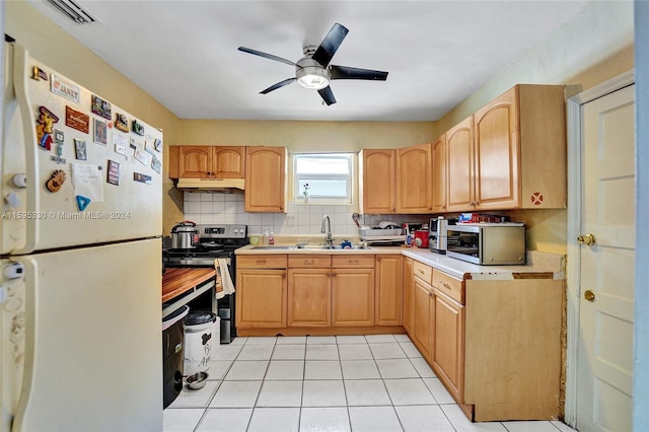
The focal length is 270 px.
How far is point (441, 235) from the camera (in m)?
2.58
